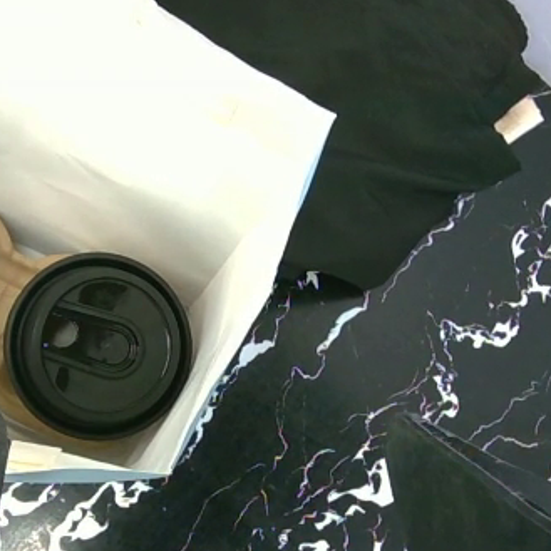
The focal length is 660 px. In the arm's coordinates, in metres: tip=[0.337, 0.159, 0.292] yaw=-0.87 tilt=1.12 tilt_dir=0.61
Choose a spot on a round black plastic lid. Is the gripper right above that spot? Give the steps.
Round black plastic lid: pixel (97, 330)
Going straight down, the gripper lands at: (130, 465)
Offset right in the image ≈ -0.018 m
Offset up in the image ≈ 0.060 m
Image right, in the arm's axes = (cos(yaw), sin(yaw)) = (cos(-0.87), sin(-0.87)) = (0.645, -0.764)
Image up, in the arm's axes = (-sin(yaw), cos(yaw)) = (0.764, 0.645)
Move = offset right · image right + offset up · image up = -0.018 · (0.645, -0.764) + 0.060 · (0.764, 0.645) = (0.034, 0.052) m
Target = tip + move = (0.337, 0.159) + (0.034, 0.052) = (0.371, 0.211) m
Distance to move = √(0.034² + 0.052²) = 0.062 m
Lined up (within 0.02 m)? 0.062 ≥ 0.02, so no
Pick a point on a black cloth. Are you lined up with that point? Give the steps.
Black cloth: pixel (375, 24)
Going straight down, the gripper lands at: (130, 465)
Offset right in the image ≈ 0.162 m
Offset up in the image ≈ 0.296 m
Image right, in the arm's axes = (cos(yaw), sin(yaw)) = (cos(-0.87), sin(-0.87)) = (0.645, -0.764)
Image up, in the arm's axes = (-sin(yaw), cos(yaw)) = (0.764, 0.645)
Move = offset right · image right + offset up · image up = 0.162 · (0.645, -0.764) + 0.296 · (0.764, 0.645) = (0.331, 0.067) m
Target = tip + move = (0.337, 0.159) + (0.331, 0.067) = (0.668, 0.226) m
Distance to move = √(0.331² + 0.067²) = 0.338 m
Lined up (within 0.02 m)? 0.338 ≥ 0.02, so no
